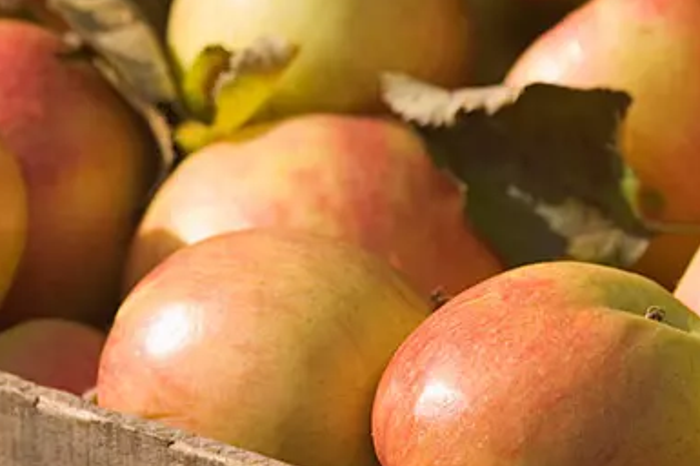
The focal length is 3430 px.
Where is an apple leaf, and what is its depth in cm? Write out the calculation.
Pixel: (533, 166)
Endpoints: (386, 75), (648, 241)
Size in the image = √((648 - 386)² + (241 - 75)²) = 310 px
Real size ≈ 6.1 cm
Depth = focal length × real size / size in the image = 3430 × 6.1 / 310 = 67.5 cm
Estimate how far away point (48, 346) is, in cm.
66.7
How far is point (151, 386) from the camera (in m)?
0.604
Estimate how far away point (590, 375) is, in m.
0.566
